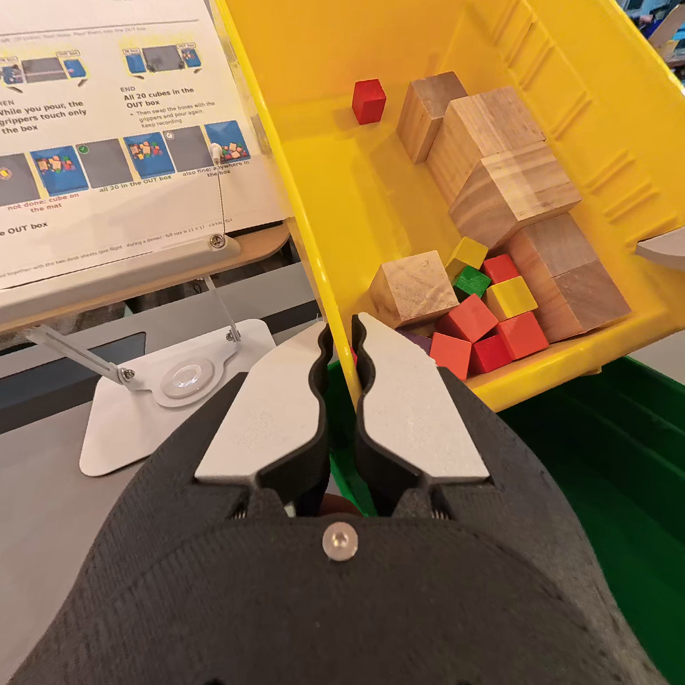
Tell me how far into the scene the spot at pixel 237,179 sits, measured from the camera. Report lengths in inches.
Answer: 10 inches or so.
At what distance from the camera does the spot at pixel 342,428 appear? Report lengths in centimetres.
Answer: The camera is 26 centimetres from the spot at pixel 342,428.
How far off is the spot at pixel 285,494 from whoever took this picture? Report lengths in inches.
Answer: 3 inches from the camera.
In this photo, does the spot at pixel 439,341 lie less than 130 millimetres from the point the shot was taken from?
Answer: No
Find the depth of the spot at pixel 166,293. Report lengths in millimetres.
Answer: Somewhere near 1906 millimetres.
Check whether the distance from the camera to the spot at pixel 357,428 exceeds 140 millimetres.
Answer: No
